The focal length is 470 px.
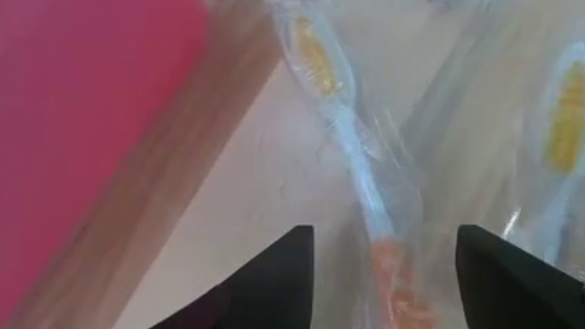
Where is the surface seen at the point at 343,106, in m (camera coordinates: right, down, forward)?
(0.016, -0.018, 0.143)

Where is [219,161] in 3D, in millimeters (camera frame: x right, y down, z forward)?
(-22, -1, 151)

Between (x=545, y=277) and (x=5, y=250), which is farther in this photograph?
(x=5, y=250)

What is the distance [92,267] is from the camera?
158 mm

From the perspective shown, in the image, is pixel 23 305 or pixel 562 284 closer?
pixel 562 284

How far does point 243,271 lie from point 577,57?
0.115 m

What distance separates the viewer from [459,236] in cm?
9.9

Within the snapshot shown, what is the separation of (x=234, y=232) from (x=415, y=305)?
5.9 cm

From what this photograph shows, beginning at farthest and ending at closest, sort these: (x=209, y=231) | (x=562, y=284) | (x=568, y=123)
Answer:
1. (x=209, y=231)
2. (x=568, y=123)
3. (x=562, y=284)

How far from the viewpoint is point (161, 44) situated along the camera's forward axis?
14.7cm

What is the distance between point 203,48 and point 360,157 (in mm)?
61

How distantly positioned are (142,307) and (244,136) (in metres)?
0.062

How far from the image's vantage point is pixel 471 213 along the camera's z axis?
133 millimetres

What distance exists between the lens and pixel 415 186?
0.137 meters

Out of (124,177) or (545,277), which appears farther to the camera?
(124,177)

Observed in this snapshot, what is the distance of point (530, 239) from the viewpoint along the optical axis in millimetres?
128

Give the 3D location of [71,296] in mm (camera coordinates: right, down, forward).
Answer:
(-69, 42, 158)

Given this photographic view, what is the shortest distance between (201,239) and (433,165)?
0.245 feet

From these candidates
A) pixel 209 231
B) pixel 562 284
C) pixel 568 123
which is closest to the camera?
pixel 562 284

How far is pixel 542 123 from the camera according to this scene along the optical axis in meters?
0.130

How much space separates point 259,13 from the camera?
0.498 ft

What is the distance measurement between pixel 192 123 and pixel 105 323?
0.069 metres

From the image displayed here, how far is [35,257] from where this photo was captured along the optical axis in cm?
16.1
